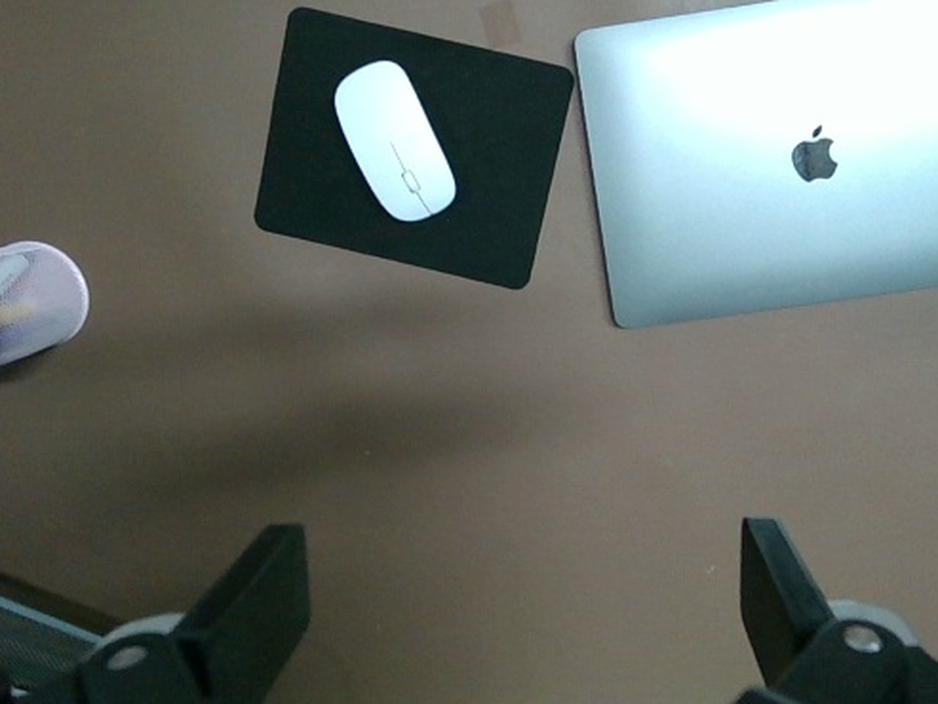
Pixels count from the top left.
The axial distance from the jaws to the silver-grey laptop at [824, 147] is 35.1 cm.
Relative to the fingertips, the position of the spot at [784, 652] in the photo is lower.
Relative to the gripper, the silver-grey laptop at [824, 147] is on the right.
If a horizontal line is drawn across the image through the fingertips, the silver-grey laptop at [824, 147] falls above it.
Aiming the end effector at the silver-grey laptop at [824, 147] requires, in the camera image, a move up.
